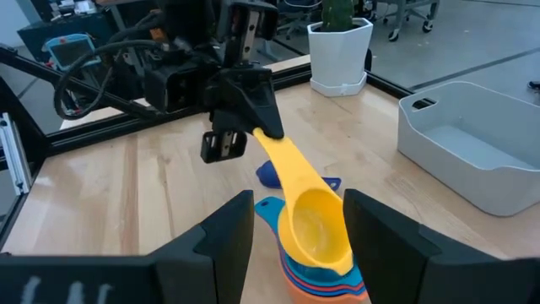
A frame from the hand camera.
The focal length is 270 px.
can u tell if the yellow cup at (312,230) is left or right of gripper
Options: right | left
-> right
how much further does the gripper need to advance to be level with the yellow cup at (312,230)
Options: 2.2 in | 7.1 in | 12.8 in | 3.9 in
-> 3.9 in
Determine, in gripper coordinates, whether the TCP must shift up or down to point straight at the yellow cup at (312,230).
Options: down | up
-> down
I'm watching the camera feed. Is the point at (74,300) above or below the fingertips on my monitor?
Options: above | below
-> below
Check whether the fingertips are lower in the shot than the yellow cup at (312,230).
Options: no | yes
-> no
